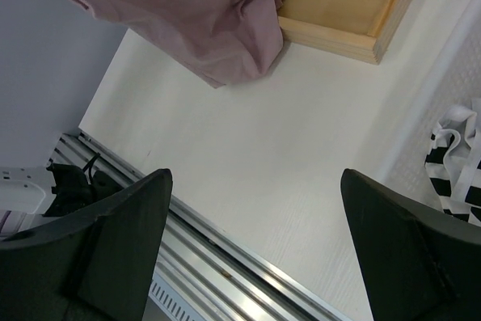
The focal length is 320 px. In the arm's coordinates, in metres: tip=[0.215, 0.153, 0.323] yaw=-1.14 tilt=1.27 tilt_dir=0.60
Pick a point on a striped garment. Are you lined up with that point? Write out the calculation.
Striped garment: at (470, 158)
Where the gripper would land, going straight down: (374, 221)
Error right in the image ≈ 0.115 m
Error up in the image ≈ 0.056 m
Image right, in the arm's axes = (cos(yaw), sin(yaw)) = (cos(-1.14), sin(-1.14)) = (0.418, -0.909)
Image up, in the arm's axes = (-sin(yaw), cos(yaw)) = (0.909, 0.418)
Move = error right × image right + error up × image up = 0.115 × (0.418, -0.909) + 0.056 × (0.909, 0.418) = (0.099, -0.081) m
Goal = tip + move = (0.215, 0.153) + (0.099, -0.081) = (0.314, 0.072) m
Distance to move = √(0.099² + (-0.081)²) = 0.128 m
Lined up (within 0.02 m)? 0.128 ≥ 0.02, so no
